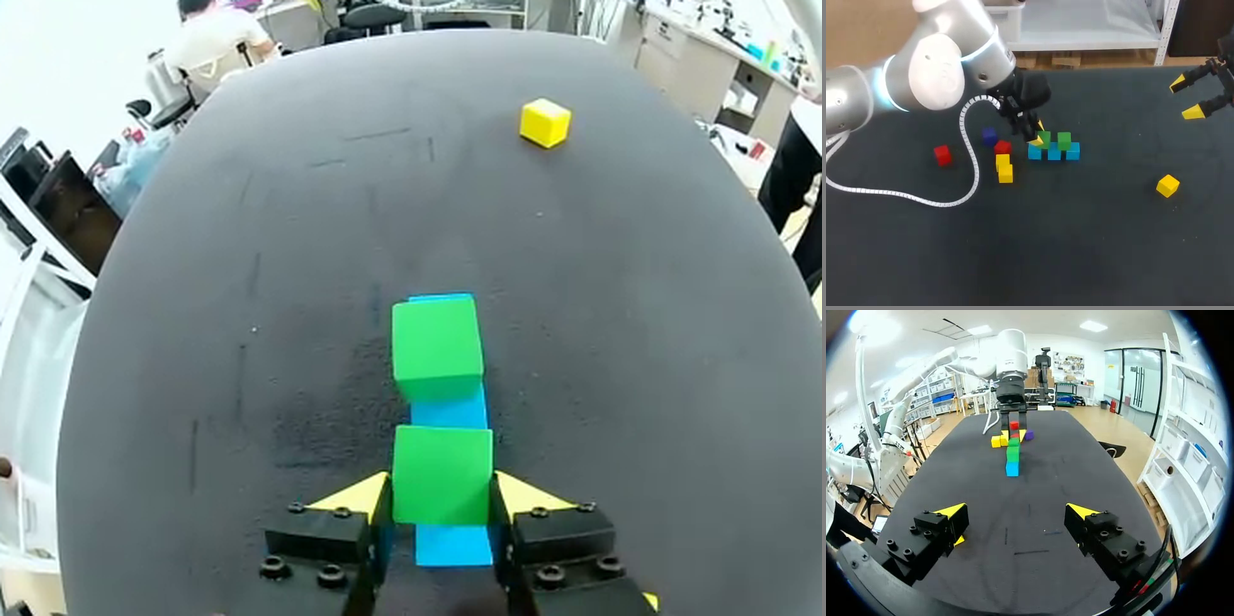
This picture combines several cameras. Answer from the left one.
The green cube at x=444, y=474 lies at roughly 107 mm from the camera.
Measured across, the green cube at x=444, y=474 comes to 32 mm.
